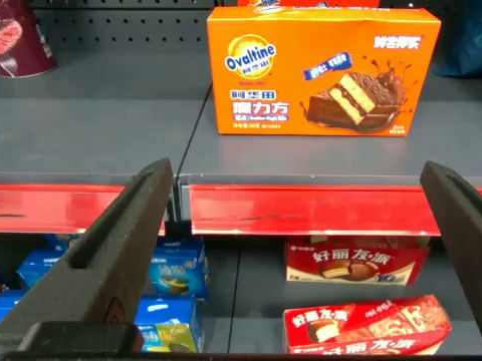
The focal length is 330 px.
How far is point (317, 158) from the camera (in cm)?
28.4
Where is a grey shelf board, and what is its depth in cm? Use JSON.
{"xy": [269, 295], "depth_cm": 66.0}
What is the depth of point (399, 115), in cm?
30.2
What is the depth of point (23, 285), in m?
0.596
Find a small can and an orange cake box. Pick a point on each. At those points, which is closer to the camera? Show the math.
Small can: at (3, 19), depth ≈ 36.5 cm
Orange cake box: at (320, 68), depth ≈ 26.8 cm
Comparison: 26.8 < 36.5
Closer: orange cake box
